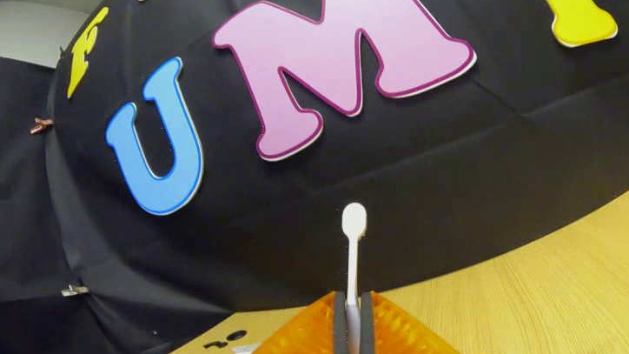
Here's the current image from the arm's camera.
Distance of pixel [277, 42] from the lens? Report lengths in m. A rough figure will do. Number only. 0.39
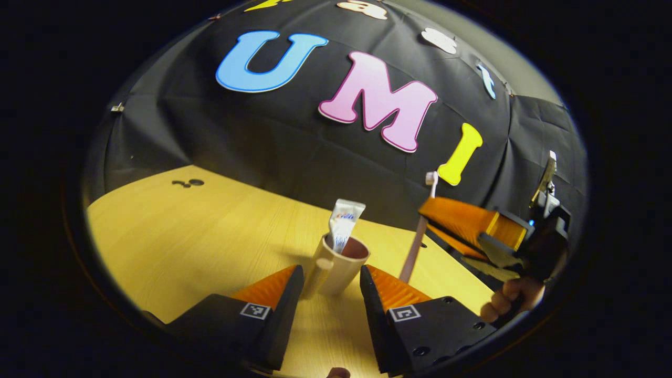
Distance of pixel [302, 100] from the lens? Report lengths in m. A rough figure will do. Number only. 0.40
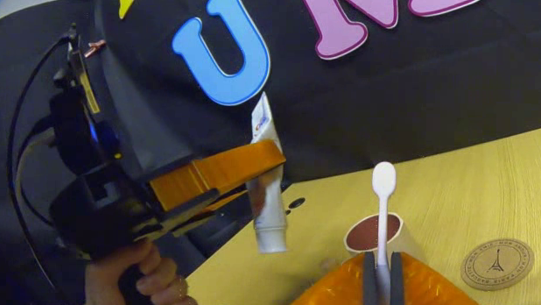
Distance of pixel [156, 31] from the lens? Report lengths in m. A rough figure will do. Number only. 0.77
